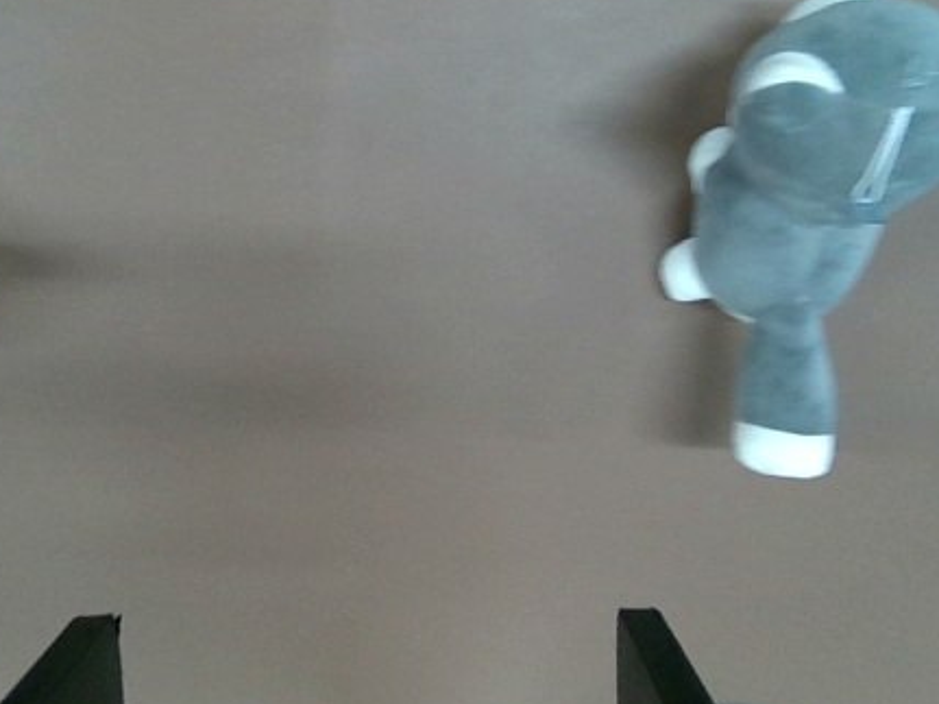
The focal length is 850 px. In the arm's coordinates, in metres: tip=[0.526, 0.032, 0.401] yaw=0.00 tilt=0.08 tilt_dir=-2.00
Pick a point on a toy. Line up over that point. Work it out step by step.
Toy: pixel (868, 96)
Going straight down, the gripper lands at: (424, 293)
Offset right in the image ≈ 0.210 m
Offset up in the image ≈ 0.115 m
Image right, in the arm's axes = (cos(yaw), sin(yaw)) = (cos(0.00), sin(0.00)) = (1.000, 0.000)
Image up, in the arm's axes = (-sin(yaw), cos(yaw)) = (0.000, 1.000)
Move = offset right × image right + offset up × image up = 0.210 × (1.000, 0.000) + 0.115 × (0.000, 1.000) = (0.210, 0.115) m
Target = tip + move = (0.526, 0.032) + (0.210, 0.115) = (0.736, 0.147) m
Distance to move = √(0.210² + 0.115²) = 0.239 m
Lined up already (within 0.02 m)? 0.239 ≥ 0.02, so no
